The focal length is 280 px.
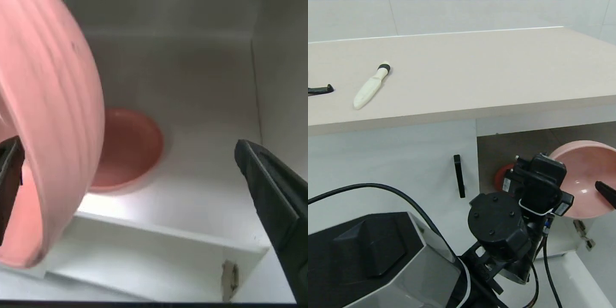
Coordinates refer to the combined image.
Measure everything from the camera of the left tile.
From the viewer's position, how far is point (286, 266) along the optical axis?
3.79 inches

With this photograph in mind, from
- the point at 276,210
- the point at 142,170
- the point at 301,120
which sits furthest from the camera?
the point at 142,170

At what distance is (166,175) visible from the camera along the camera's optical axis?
416 mm

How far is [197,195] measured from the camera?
1.288 feet

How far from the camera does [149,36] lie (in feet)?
2.156

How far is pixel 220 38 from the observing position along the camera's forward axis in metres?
0.644

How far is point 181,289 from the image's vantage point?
1.827ft

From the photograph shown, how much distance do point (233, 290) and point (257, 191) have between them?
1.414ft

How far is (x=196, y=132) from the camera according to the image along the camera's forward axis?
485 mm

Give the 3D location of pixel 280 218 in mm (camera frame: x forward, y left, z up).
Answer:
(98, -40, -21)

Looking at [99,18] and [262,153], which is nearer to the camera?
[262,153]

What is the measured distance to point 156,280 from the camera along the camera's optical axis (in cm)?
56.7

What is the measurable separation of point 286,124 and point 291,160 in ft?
0.176

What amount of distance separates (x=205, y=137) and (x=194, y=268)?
27.8 cm

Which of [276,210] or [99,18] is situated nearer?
[276,210]

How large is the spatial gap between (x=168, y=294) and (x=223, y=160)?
0.294 meters

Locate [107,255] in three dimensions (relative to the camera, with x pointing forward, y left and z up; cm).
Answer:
(59.9, 10.2, -22.0)
